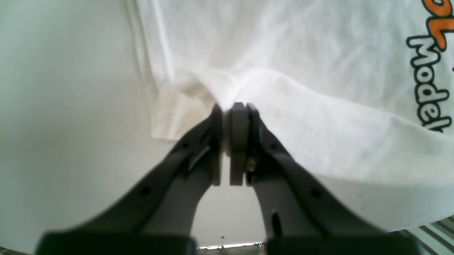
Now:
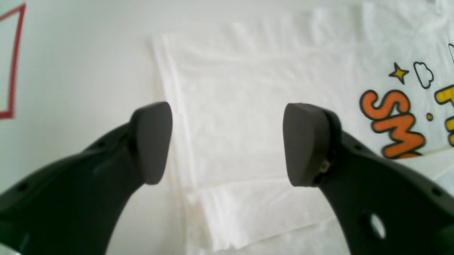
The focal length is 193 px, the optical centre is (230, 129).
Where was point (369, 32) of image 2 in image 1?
out of view
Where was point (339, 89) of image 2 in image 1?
out of view
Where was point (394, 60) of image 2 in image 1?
out of view
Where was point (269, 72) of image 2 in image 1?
out of view
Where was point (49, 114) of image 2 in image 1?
out of view
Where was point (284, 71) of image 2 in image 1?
out of view
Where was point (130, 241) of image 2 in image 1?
[71, 69]
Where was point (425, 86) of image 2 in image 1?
out of view
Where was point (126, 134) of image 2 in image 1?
on the gripper
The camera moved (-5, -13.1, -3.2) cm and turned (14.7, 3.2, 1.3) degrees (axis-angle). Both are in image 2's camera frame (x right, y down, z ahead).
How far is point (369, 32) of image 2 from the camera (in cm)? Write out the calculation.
Same point in image 1: out of view, so can't triangulate
Estimated depth ≈ 23.8 cm
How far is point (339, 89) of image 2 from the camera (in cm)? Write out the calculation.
Same point in image 1: out of view, so can't triangulate
Estimated depth ≈ 23.3 cm
